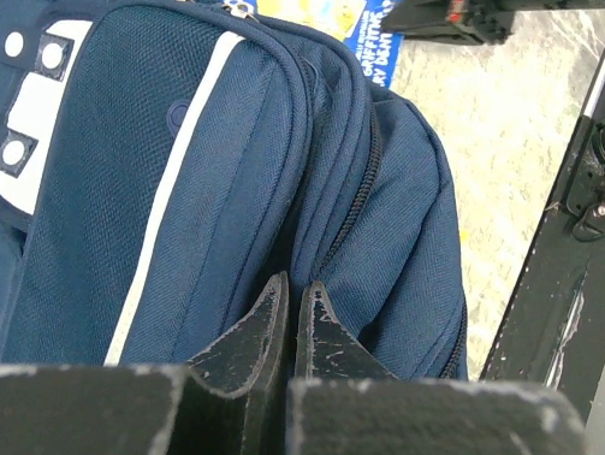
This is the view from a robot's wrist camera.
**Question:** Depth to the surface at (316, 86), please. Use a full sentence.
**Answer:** The distance between the lens and the surface at (316, 86) is 6.6 in.

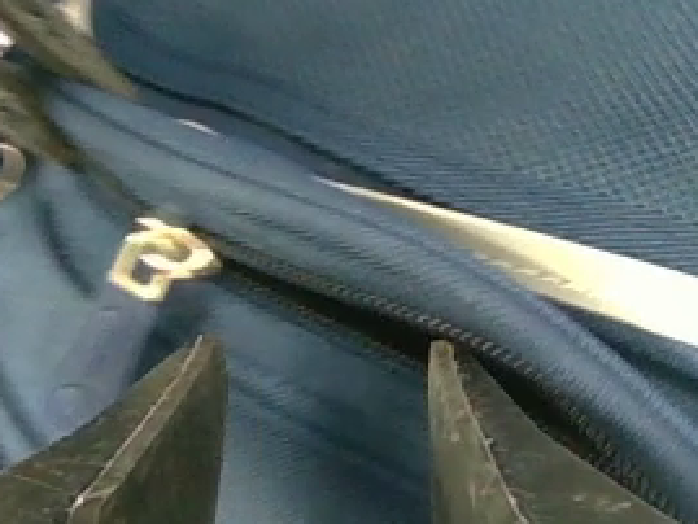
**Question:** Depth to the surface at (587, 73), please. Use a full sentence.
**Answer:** The distance between the lens and the surface at (587, 73) is 7.0 in.

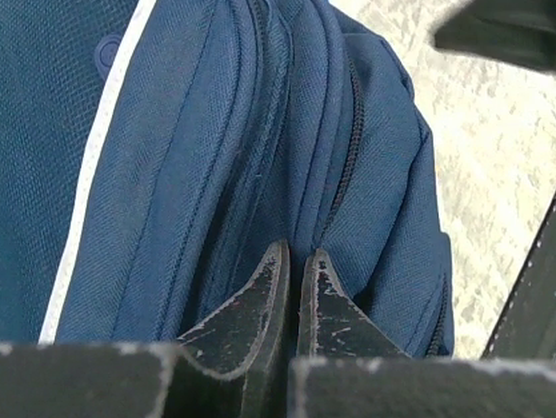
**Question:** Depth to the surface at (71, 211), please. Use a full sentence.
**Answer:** The distance between the lens and the surface at (71, 211) is 6.8 in.

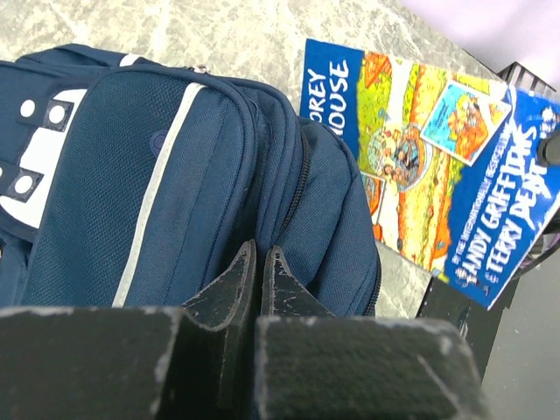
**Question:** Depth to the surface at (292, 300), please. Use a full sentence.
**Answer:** The distance between the lens and the surface at (292, 300) is 3.4 in.

